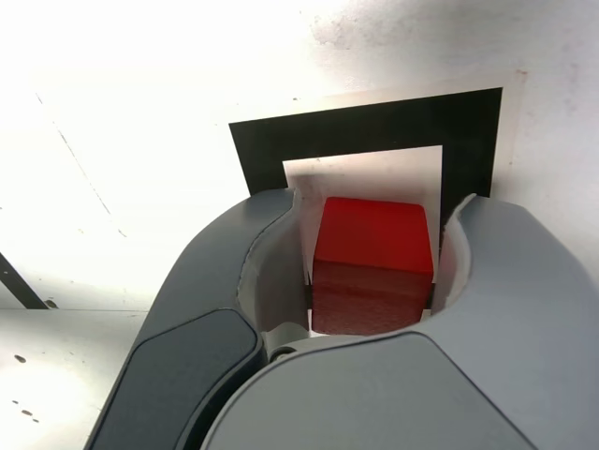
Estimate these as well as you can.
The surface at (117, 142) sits 15.8 centimetres from the camera.
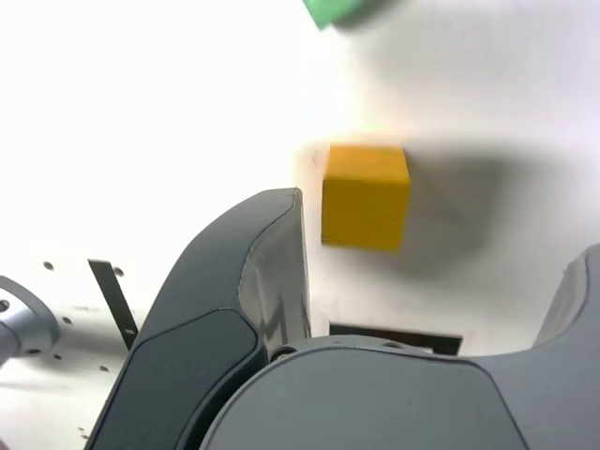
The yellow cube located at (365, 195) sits 17.2 centimetres from the camera.
